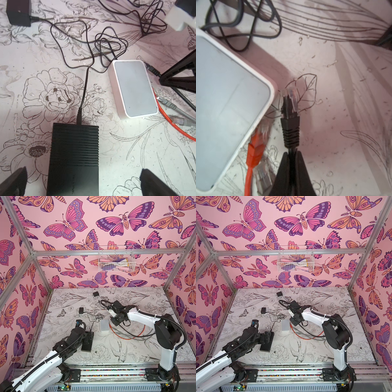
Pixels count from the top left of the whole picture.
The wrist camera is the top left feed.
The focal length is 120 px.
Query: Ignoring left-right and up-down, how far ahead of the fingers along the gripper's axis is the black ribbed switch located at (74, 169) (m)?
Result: 0.045 m.
